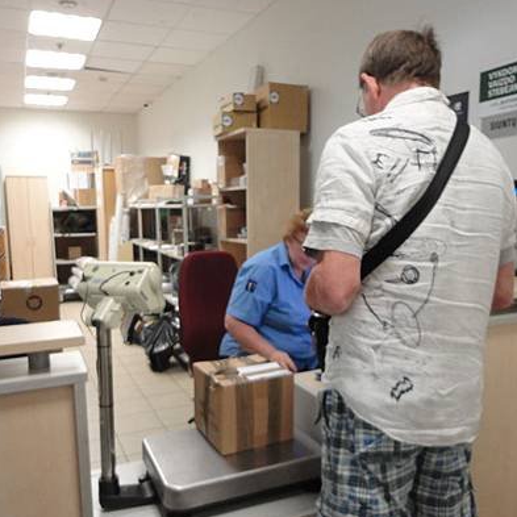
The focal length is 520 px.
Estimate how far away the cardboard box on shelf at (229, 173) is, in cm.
419.7
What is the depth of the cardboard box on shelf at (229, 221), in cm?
433.2
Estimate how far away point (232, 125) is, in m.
3.812
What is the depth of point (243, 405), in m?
1.345
